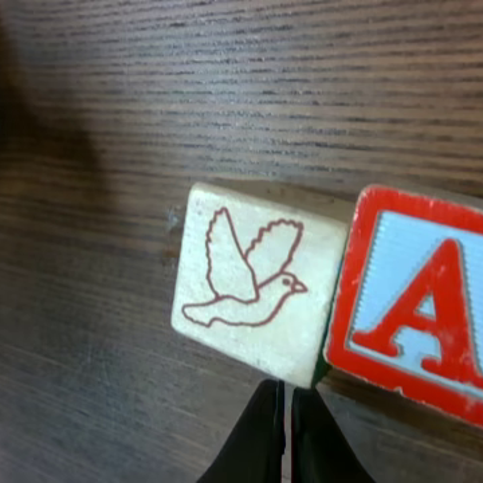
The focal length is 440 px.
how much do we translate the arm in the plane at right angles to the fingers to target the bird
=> Left 0.2 inches, up 1.3 inches
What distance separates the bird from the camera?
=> 2.9 inches
